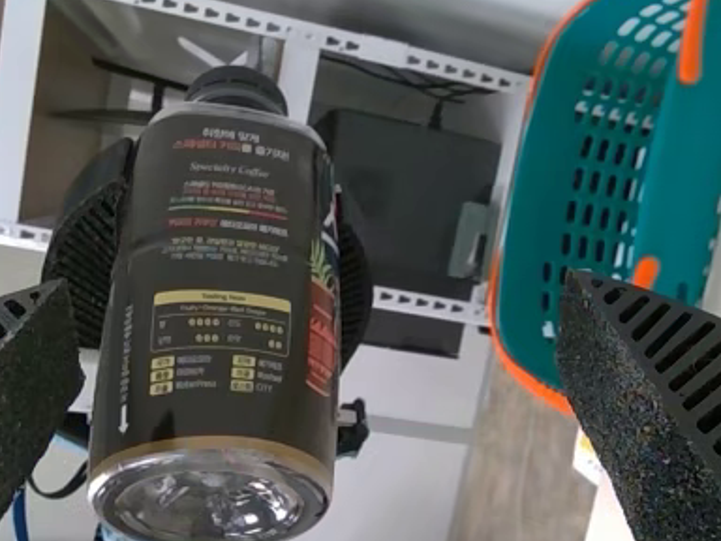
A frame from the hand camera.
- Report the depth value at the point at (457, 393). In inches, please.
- Approximately 107.8 inches
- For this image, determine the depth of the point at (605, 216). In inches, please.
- Approximately 29.4 inches
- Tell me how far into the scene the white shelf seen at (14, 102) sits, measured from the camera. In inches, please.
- Approximately 41.4 inches
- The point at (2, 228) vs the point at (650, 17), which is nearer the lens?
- The point at (650, 17)
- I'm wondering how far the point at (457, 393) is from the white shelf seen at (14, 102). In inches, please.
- Approximately 79.3 inches
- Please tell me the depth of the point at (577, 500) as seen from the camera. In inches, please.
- Approximately 77.9 inches
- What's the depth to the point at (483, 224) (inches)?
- Approximately 46.6 inches
